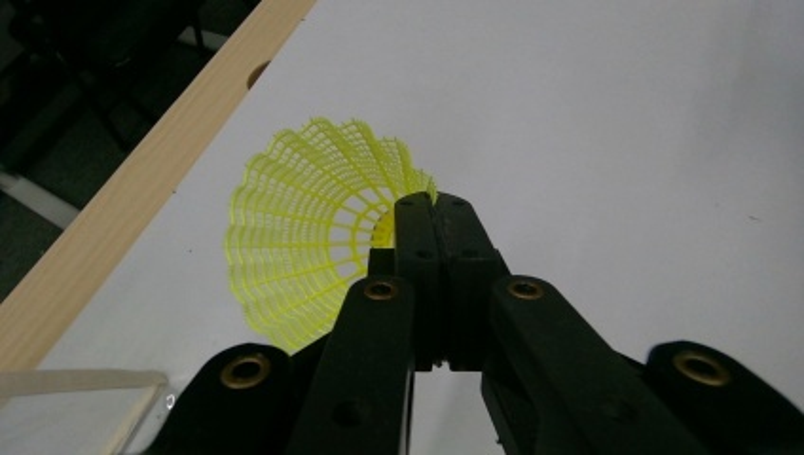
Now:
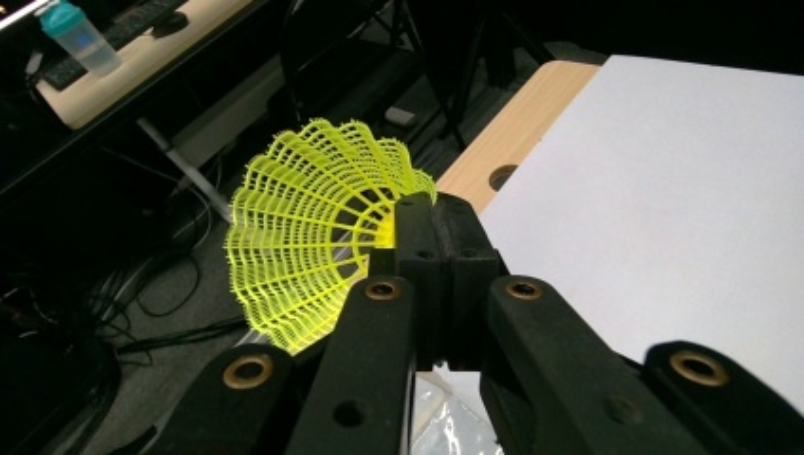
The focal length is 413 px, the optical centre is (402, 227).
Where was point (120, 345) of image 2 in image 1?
out of view
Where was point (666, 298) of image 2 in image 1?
hidden
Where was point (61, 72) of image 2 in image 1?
out of view
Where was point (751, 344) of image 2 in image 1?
[535, 239]
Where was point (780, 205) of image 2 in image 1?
[566, 66]
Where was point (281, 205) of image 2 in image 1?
moved
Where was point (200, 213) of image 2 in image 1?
out of view
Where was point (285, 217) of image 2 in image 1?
moved
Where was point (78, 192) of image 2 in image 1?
out of view
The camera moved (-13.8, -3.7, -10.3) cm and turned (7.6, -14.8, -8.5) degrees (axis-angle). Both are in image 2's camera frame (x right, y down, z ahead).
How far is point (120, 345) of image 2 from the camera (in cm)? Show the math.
Match in image 1: out of view, so can't triangulate
Estimated depth ~ 145.6 cm
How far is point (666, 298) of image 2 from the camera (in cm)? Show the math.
Match in image 1: hidden, so can't triangulate
Estimated depth ~ 36.6 cm
